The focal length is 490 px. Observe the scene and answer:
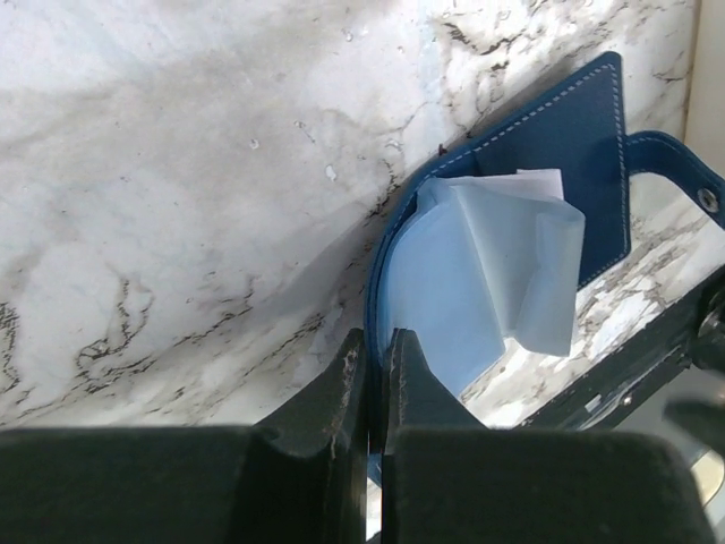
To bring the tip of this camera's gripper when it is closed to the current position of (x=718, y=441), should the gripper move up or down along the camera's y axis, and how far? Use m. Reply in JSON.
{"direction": "down", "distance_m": 0.027}

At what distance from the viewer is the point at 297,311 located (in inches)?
6.24

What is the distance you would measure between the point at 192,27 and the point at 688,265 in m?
0.34

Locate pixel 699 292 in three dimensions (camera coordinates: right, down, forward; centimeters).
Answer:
(26.5, 1.6, 35.9)

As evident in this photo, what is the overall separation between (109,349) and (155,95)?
6.6 cm

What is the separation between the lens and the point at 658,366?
0.38 meters

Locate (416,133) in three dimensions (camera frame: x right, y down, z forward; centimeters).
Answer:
(1.6, -4.1, 14.6)

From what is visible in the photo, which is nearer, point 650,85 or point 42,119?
point 42,119

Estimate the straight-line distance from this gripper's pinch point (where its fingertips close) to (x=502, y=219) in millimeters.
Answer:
56

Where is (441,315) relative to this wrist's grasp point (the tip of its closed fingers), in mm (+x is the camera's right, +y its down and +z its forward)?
(20, -6, 18)

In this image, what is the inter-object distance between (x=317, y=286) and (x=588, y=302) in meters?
0.18

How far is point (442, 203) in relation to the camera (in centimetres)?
15.1

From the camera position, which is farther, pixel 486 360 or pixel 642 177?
pixel 642 177

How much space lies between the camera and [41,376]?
128 mm

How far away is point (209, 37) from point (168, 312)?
0.07 meters

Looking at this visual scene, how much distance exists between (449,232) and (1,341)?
0.12 m

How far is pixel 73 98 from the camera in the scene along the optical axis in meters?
0.10

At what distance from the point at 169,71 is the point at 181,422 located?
0.342ft

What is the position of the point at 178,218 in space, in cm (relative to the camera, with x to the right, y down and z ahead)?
(-4.4, -1.3, 12.4)

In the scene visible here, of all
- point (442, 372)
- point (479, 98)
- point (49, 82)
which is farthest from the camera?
point (442, 372)

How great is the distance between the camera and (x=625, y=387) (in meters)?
0.37

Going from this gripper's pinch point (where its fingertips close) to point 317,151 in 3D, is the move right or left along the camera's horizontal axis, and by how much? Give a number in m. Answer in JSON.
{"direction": "left", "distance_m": 0.019}

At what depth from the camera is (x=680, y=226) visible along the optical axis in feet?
0.91

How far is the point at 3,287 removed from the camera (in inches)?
4.45

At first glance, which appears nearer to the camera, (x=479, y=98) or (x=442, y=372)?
(x=479, y=98)

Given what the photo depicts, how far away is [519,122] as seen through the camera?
0.512ft

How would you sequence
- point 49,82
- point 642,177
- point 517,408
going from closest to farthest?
point 49,82 < point 642,177 < point 517,408
